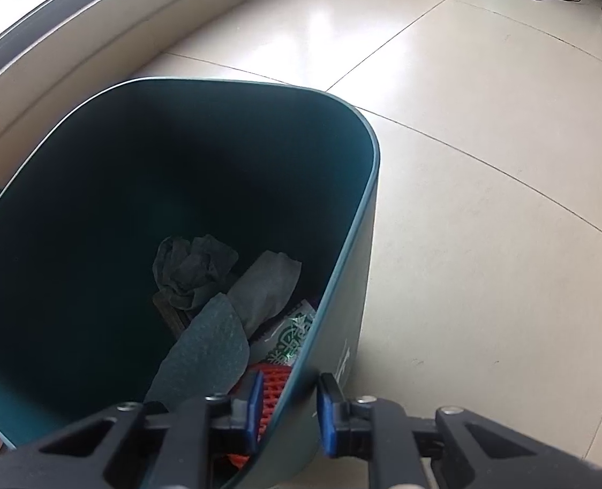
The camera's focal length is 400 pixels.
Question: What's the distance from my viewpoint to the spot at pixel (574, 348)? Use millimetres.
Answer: 364 millimetres

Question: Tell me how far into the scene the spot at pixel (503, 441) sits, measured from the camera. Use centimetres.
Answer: 7.5 centimetres

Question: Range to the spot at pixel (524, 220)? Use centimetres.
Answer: 46.7 centimetres

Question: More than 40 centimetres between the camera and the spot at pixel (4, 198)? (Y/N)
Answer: N

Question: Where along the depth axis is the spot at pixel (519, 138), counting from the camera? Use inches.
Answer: 21.6 inches

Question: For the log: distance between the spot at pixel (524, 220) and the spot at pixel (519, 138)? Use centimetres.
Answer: 16.7 centimetres

